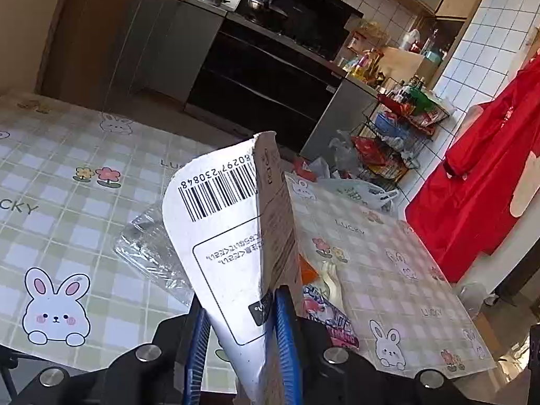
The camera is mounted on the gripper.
How long is the barcode @ (215, 193), as best you can tell, in millimetres? Tell me briefly.
Answer: 25 mm.
What's the actual width across the barcode @ (215, 193), in millimetres? Answer in a sentence.
Answer: I'd put it at 11 mm.
Which is the more distant of the barcode @ (215, 193) and the red apron @ (459, 212)? Tell me briefly.
Answer: The red apron.
